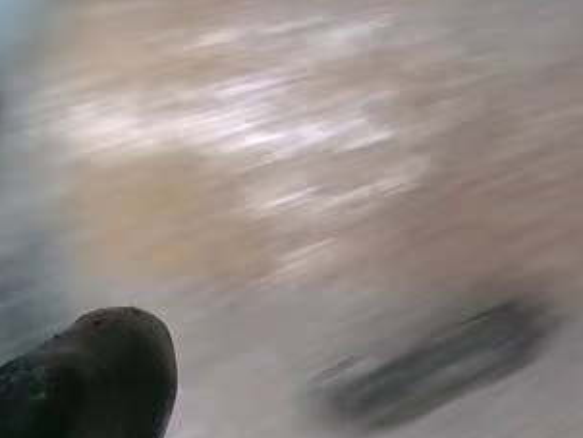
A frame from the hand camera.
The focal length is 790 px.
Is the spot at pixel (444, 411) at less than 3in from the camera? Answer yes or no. No
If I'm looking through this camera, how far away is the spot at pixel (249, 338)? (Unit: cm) 18.5
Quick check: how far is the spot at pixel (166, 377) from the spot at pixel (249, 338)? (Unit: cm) 8.3
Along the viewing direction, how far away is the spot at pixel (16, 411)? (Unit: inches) 2.8
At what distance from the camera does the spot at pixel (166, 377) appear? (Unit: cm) 10.2
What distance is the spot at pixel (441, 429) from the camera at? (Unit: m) 0.181
